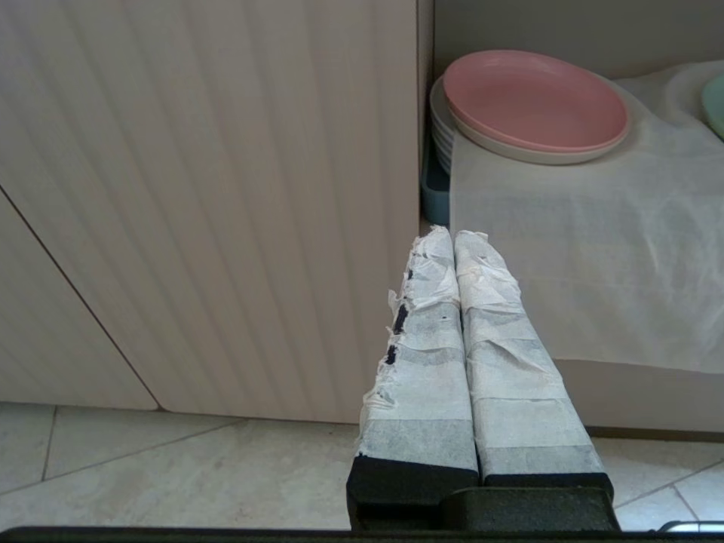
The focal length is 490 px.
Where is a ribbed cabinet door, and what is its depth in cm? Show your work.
Pixel: (178, 196)
Opposite edges: (22, 211), (417, 211)
Apparent span = 417 - 22 = 395 px
Actual span: about 39.0 cm
Distance from the camera = focal length * actual span / apparent span = 490 * 39.0 / 395 = 48.4 cm
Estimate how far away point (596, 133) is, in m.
0.50
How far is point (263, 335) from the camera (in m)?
0.60
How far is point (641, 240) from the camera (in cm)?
47.8
